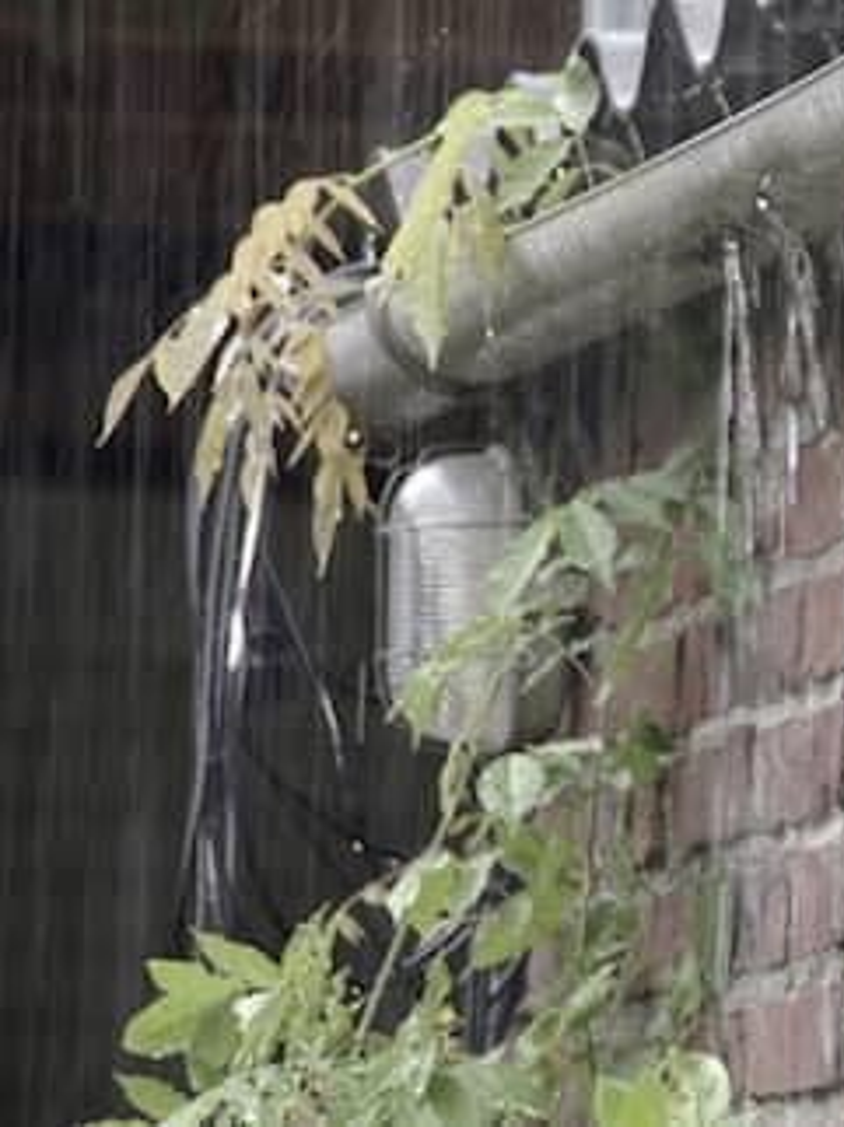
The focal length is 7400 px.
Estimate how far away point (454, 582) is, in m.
7.10
